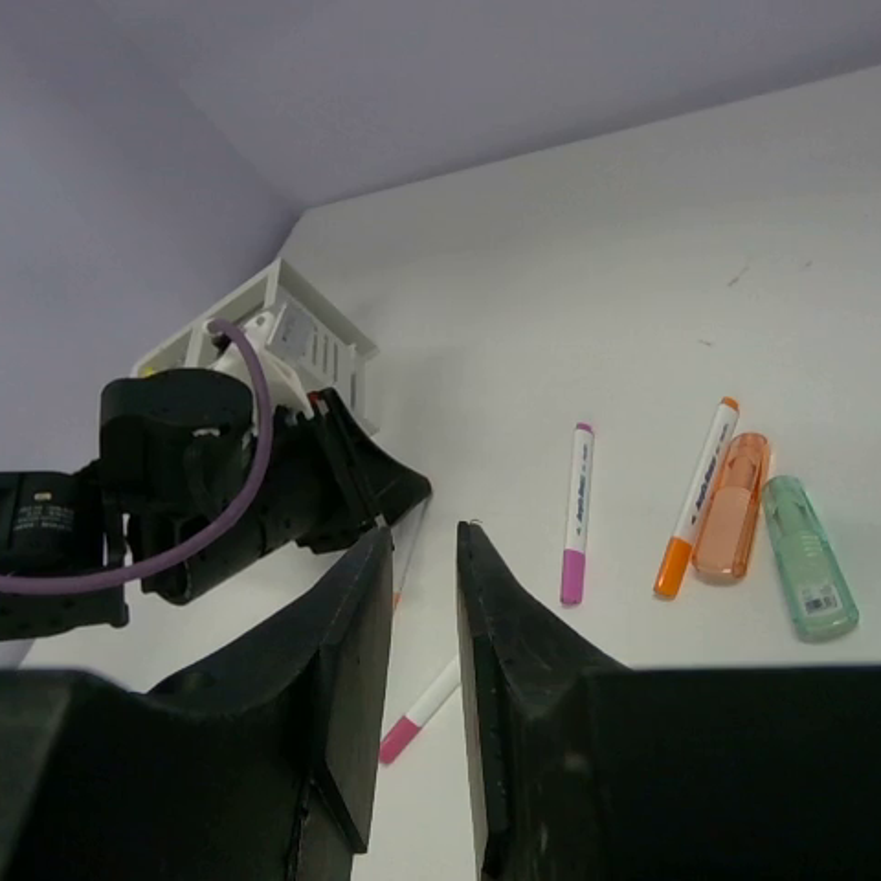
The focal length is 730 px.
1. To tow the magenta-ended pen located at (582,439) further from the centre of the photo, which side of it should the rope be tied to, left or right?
right
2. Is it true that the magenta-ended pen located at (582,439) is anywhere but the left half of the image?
yes
